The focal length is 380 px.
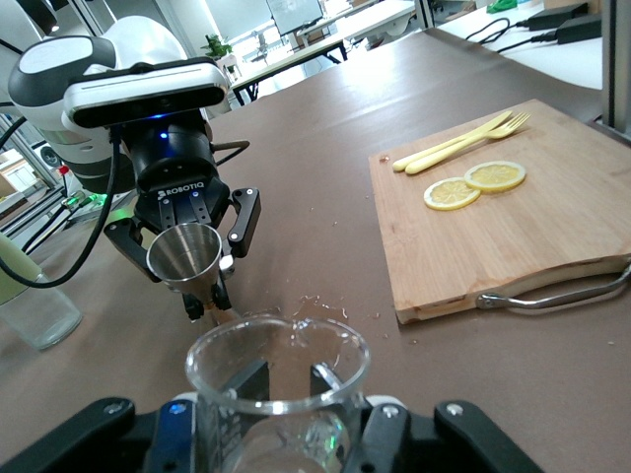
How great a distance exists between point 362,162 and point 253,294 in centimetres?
30.0

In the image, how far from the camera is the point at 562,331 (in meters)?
0.25

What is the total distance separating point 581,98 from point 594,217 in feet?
0.97

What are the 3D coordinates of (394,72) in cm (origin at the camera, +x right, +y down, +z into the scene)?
(21.1, -45.5, 104.2)

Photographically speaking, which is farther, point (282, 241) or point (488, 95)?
point (488, 95)

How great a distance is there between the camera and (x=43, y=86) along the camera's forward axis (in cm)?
33.6

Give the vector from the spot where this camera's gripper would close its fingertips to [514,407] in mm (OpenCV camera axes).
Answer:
(126, 40, 58)

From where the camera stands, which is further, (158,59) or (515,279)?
(158,59)

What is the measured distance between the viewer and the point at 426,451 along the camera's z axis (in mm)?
98

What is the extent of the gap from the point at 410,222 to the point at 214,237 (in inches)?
7.98

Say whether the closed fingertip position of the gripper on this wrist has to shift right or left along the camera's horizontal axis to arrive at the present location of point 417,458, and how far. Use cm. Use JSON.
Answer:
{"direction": "right", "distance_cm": 3.7}

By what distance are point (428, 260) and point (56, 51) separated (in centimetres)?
38.8

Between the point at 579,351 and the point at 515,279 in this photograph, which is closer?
the point at 579,351

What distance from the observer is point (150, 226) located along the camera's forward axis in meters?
0.32

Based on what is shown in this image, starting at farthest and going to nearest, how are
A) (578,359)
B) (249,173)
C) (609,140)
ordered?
1. (249,173)
2. (609,140)
3. (578,359)

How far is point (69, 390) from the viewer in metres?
0.41

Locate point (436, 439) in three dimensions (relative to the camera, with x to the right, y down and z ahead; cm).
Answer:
(3.1, 5.3, 10.0)

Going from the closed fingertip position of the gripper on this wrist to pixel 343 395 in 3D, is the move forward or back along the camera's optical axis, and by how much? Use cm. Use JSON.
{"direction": "back", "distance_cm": 5.1}

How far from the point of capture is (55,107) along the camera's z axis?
340 millimetres

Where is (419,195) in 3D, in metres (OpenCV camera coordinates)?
(0.113, -0.047, 0.424)

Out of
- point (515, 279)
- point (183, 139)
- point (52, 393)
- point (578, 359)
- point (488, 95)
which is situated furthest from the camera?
point (488, 95)

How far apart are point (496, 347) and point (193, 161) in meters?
0.29

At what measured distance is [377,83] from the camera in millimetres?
1015

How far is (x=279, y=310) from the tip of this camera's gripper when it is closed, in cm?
22.0

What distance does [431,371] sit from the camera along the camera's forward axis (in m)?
0.26

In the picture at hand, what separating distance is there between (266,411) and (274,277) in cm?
33.1

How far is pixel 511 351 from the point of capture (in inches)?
9.88
